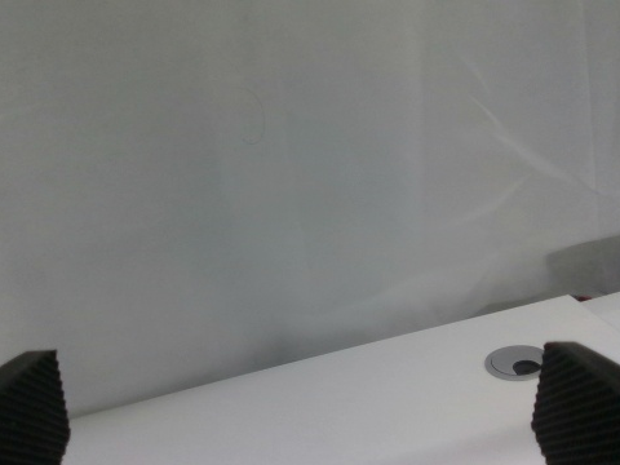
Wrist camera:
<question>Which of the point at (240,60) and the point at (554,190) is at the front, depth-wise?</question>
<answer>point at (240,60)</answer>
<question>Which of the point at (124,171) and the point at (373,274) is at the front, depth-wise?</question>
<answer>point at (124,171)</answer>
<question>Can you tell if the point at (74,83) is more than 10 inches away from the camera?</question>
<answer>yes</answer>
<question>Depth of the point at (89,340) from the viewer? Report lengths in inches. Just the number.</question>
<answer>23</answer>
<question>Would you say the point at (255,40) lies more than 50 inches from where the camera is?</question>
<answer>no</answer>
